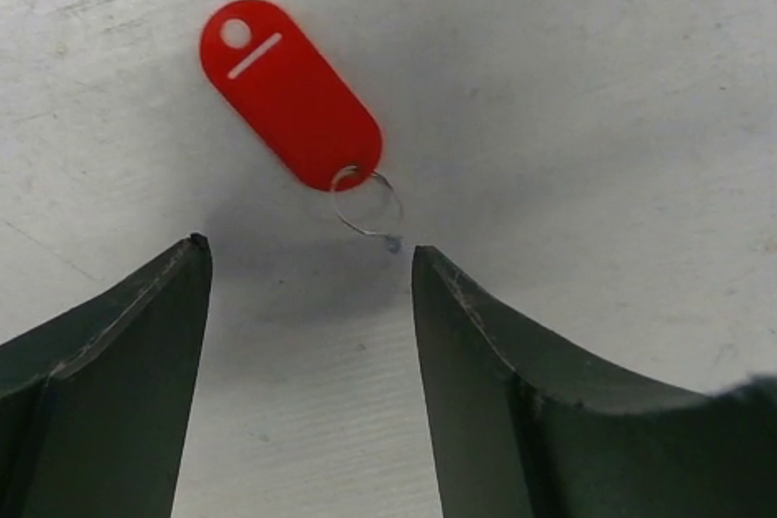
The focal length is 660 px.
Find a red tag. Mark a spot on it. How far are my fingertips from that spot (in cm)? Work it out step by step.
Where the fingertips would meet: pixel (306, 257), depth ≈ 14.9 cm
Red tag: pixel (259, 58), depth ≈ 14.0 cm
Ahead = object depth - fingertip depth = 14.0 - 14.9 = -0.9 cm
Right of the fingertips ≈ -1.0 cm
Down from the fingertips ≈ -4.3 cm
Distance = sqrt(ahead^2 + right^2 + down^2) = sqrt((-0.9)^2 + (-1.0)^2 + (-4.3)^2) = 4.5 cm
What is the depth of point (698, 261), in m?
0.161
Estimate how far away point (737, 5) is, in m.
0.137
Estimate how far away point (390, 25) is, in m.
0.138
